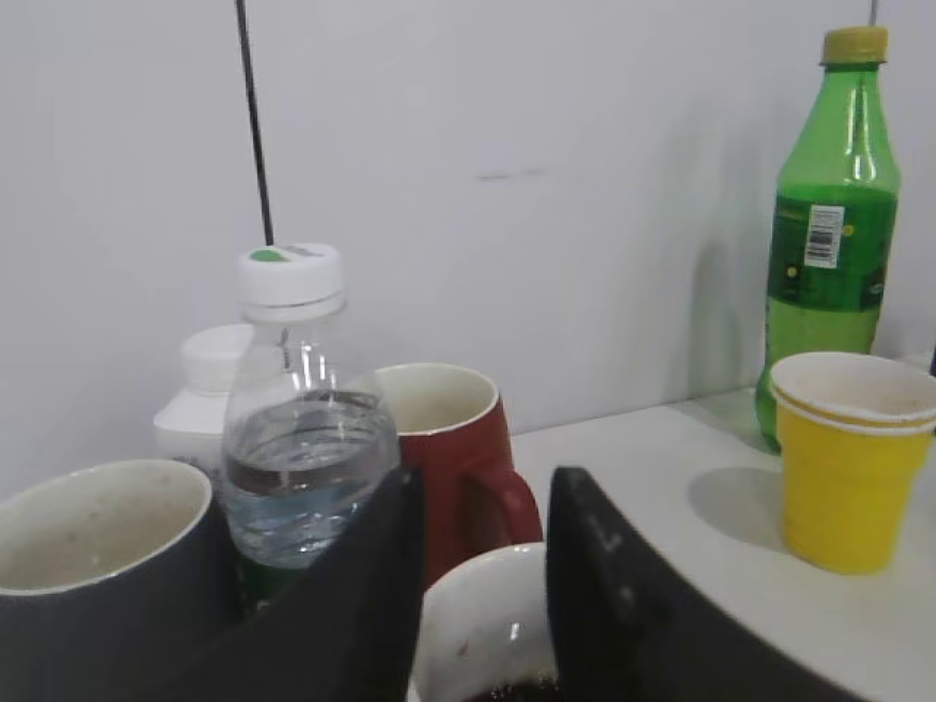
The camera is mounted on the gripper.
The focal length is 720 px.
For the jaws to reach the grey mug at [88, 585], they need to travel 11.5 cm to the left, 7.1 cm down and 7.2 cm forward.
